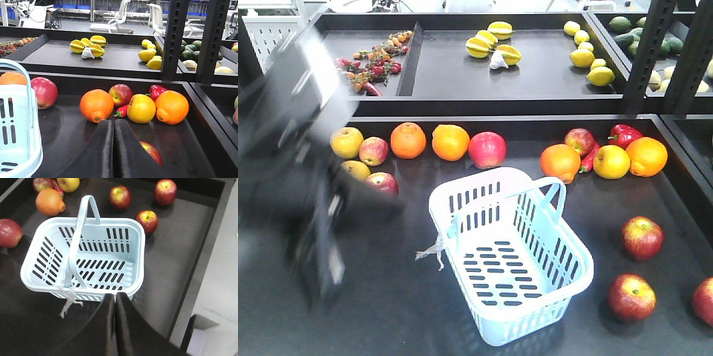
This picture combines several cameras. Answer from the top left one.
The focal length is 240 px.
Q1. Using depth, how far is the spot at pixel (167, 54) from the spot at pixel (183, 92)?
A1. about 14.3 cm

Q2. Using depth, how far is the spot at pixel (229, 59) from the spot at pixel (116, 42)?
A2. about 69.5 cm

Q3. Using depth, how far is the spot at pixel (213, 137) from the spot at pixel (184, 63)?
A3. about 55.0 cm

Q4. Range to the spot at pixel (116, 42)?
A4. about 156.7 cm

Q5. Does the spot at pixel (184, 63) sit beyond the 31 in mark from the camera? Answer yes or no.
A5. yes

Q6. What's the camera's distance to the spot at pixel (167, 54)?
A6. about 80.9 cm

